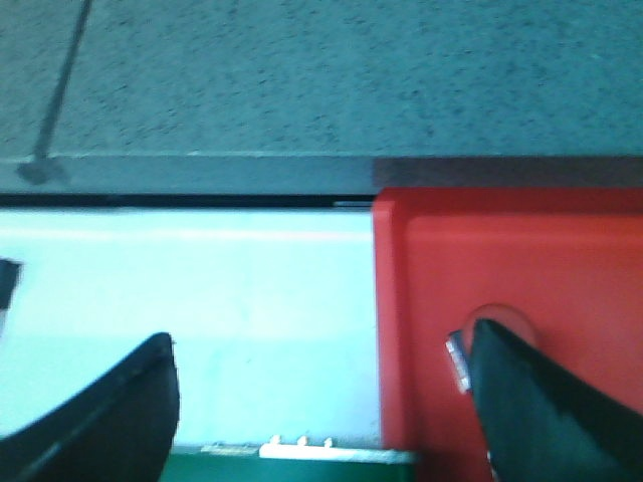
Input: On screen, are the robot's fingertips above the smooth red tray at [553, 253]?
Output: no
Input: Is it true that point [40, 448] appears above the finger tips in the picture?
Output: no
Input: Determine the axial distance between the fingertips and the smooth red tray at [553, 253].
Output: 22.4 cm
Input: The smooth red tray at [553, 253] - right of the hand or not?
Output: yes
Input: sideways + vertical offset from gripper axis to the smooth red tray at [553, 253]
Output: right 16.0 cm, then down 6.8 cm
